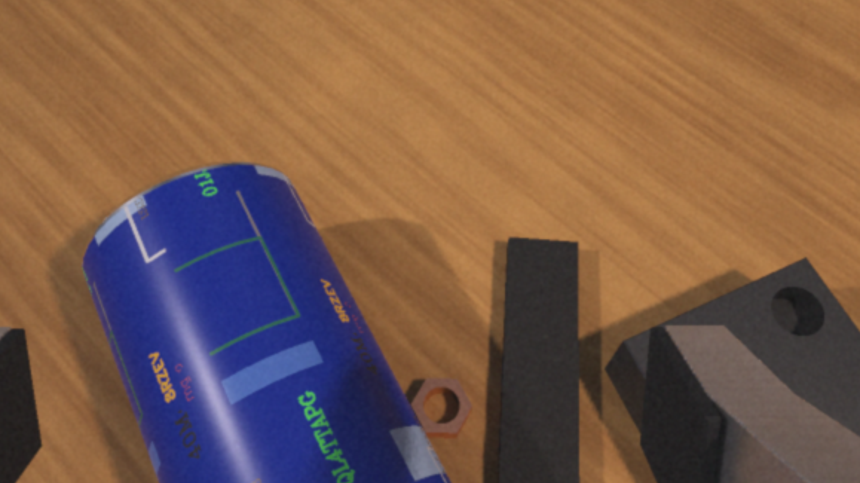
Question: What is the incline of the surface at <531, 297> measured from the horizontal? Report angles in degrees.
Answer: approximately 0°

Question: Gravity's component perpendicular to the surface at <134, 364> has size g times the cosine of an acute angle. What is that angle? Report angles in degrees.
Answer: approximately 50°

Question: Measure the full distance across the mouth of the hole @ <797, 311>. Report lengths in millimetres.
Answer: approximately 15 mm

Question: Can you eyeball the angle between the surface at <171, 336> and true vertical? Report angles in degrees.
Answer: approximately 66°

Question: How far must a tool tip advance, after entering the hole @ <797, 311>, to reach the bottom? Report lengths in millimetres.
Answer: approximately 10 mm

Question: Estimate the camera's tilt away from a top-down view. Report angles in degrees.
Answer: approximately 24°

